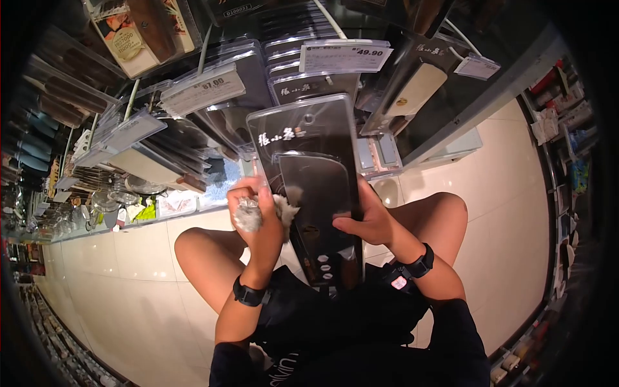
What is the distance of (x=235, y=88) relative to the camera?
0.168 meters

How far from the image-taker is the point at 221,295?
13.50 inches

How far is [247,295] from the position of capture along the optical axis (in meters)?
0.278

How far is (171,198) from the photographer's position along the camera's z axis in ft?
2.289

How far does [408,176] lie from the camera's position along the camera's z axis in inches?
31.66

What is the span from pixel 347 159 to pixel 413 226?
0.930 ft

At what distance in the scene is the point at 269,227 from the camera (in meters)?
0.255

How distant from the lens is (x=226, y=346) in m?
0.261

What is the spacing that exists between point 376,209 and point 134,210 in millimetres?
950

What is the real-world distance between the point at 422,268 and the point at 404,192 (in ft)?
2.108

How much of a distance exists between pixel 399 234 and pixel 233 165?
61.6cm

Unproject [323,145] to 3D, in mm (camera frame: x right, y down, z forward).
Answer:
(28, -56, 234)

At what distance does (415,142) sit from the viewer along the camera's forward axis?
0.711m

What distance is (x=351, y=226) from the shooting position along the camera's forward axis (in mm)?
269

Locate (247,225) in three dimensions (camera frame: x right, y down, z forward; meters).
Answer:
(-0.065, 0.040, 0.234)

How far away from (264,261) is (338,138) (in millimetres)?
195

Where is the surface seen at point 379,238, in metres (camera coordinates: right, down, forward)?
(0.112, 0.065, 0.265)
